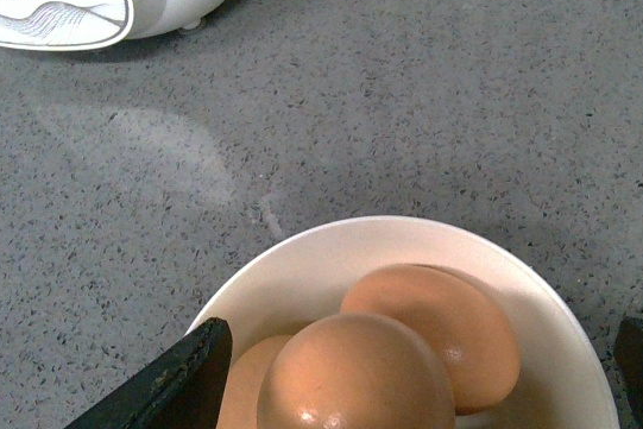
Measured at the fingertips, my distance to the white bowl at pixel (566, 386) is 0.049 meters.
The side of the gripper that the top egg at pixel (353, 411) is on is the left.
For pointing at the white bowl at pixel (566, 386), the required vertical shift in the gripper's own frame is down.
